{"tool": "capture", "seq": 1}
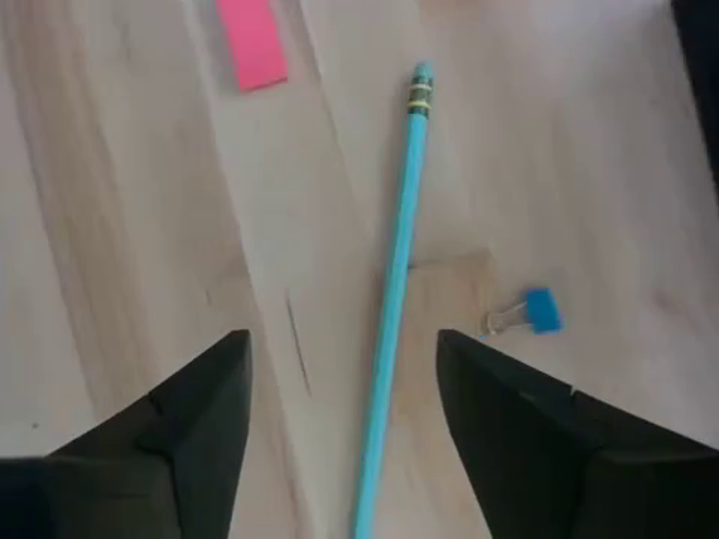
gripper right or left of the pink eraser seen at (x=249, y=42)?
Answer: Right.
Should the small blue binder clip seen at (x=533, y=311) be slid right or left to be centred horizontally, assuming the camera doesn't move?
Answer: Left.
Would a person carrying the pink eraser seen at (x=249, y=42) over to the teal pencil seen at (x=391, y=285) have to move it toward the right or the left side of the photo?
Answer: Right.
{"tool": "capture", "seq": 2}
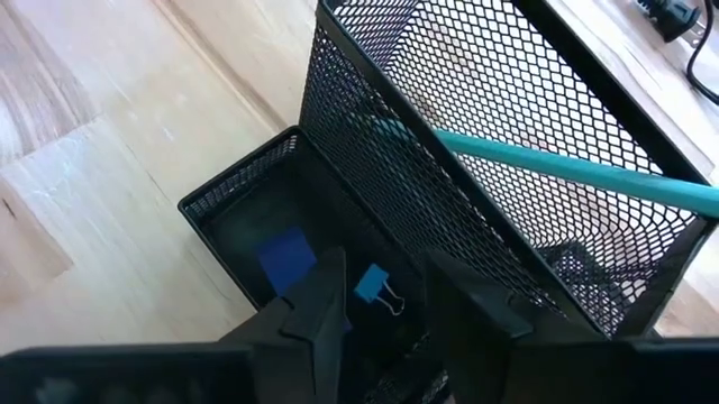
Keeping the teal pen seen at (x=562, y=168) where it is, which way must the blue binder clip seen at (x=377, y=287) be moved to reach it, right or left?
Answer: Right.
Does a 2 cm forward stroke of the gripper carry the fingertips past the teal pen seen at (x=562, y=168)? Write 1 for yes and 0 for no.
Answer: 1
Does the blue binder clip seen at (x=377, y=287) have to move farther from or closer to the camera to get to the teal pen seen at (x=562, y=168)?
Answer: Closer.
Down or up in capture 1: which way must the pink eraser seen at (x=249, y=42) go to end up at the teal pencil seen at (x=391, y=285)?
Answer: Down.
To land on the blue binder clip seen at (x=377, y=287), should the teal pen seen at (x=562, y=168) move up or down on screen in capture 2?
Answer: Down.
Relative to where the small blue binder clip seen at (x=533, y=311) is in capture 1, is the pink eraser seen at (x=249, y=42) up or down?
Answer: Up.
